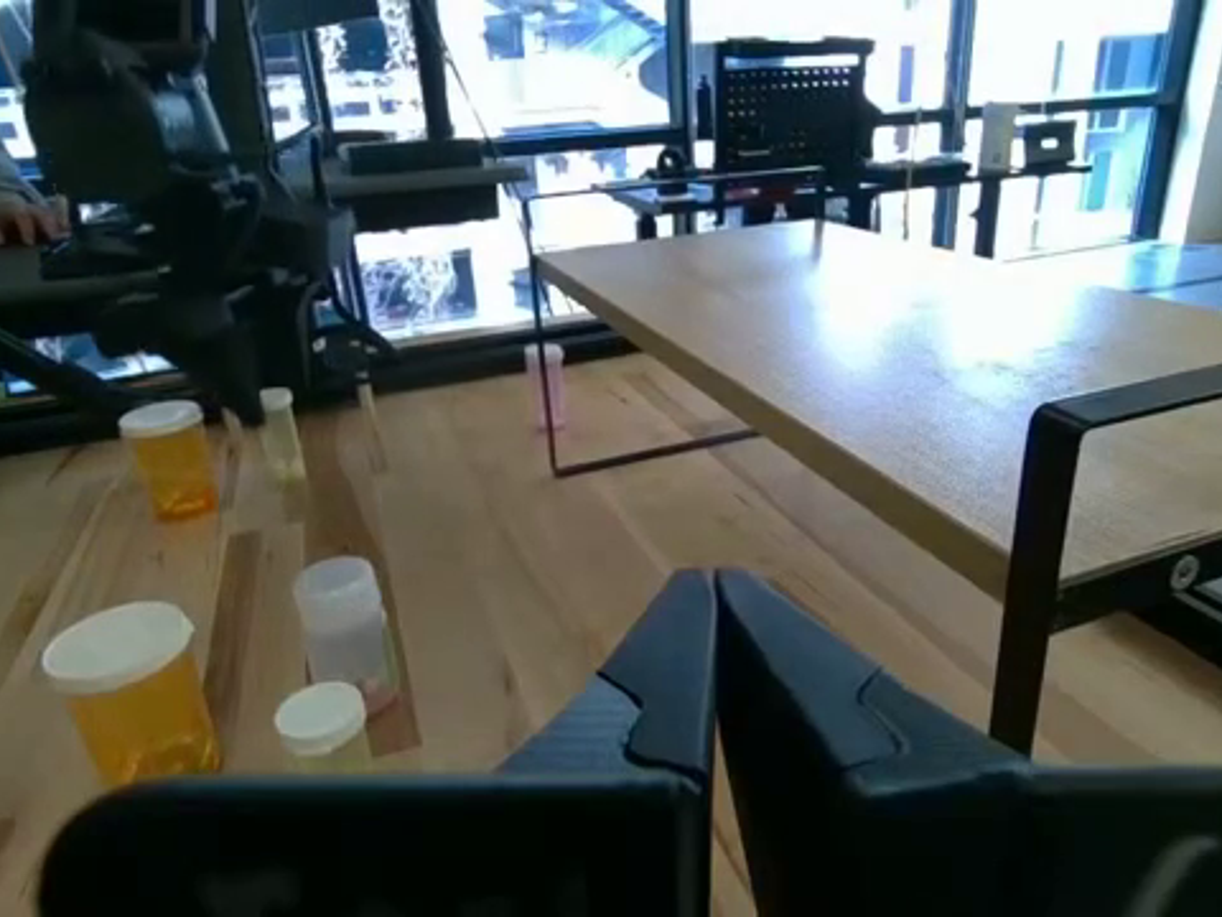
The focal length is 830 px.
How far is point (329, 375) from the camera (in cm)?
70.0
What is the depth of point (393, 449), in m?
0.607
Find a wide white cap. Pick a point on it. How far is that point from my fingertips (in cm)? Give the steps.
Where the fingertips would meet: at (723, 601), depth ≈ 10.9 cm
Wide white cap: at (334, 587), depth ≈ 32.5 cm
Ahead = object depth − fingertip depth = 32.5 − 10.9 = 21.6 cm
Right of the fingertips ≈ -13.3 cm
Down from the fingertips ≈ 3.1 cm
Straight-line distance = √(ahead² + right² + down²) = √(21.6² + (-13.3)² + 3.1²) = 25.6 cm
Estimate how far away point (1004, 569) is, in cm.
16.2
